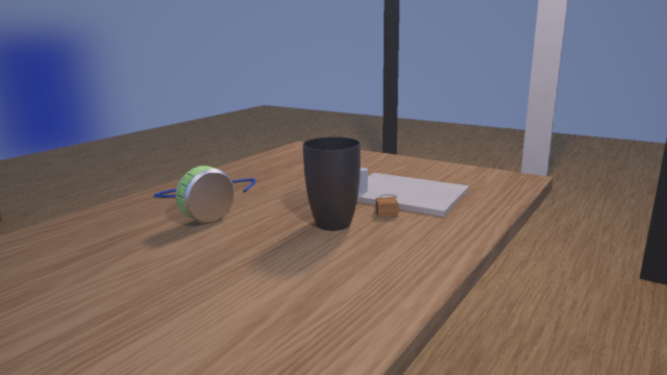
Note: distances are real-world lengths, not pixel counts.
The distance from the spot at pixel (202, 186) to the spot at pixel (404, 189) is 34.4 centimeters.
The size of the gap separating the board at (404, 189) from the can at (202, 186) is 18.1 centimeters.
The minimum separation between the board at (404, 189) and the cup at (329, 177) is 7.1 centimeters.
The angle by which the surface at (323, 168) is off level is 89 deg.
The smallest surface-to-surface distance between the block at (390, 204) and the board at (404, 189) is 0.7 centimeters.
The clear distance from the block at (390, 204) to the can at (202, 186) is 22.3 centimeters.
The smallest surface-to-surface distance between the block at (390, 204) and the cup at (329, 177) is 4.0 centimeters.
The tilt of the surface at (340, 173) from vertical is 2 deg.
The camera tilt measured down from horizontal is 18 deg.
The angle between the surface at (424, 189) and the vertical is 90 deg.
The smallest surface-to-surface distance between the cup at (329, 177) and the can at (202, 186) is 12.1 centimeters.
